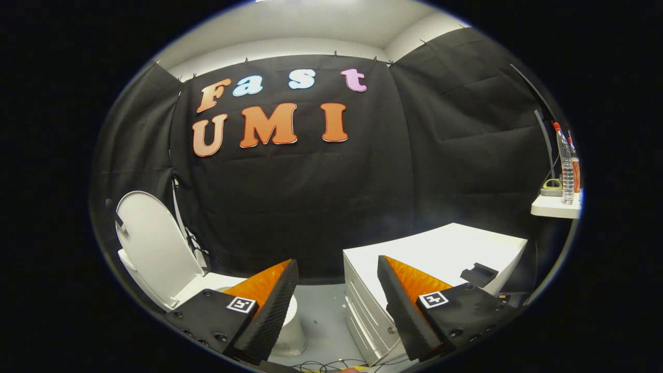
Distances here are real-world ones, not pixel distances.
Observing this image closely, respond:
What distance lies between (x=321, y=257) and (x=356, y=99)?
59.63 inches

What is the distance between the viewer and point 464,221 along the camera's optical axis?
919 mm

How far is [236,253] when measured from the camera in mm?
1233

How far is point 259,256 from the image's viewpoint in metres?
1.244

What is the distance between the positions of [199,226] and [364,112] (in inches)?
74.89

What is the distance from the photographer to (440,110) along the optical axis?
948 mm

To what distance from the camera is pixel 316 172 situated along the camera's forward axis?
1.176 metres

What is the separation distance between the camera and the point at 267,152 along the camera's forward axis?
109.7 cm

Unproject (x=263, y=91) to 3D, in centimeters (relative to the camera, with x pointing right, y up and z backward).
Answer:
(-56.8, 88.0, -99.5)

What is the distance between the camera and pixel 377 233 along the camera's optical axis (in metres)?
1.325

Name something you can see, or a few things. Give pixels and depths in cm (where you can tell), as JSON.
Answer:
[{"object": "black cloth wall", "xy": [311, 207], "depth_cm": 121.4}, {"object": "clear bottle", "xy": [565, 166]}, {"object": "white toilet", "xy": [207, 285]}, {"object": "small white shelf", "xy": [554, 208]}]

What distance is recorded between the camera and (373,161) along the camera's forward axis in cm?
122.6

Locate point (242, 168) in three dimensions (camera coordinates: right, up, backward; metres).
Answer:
(-0.692, 0.175, -1.089)

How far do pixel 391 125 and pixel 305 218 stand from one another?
1089 millimetres

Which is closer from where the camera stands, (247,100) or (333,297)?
(247,100)

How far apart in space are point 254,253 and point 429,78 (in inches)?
90.63

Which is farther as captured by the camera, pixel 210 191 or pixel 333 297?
pixel 333 297
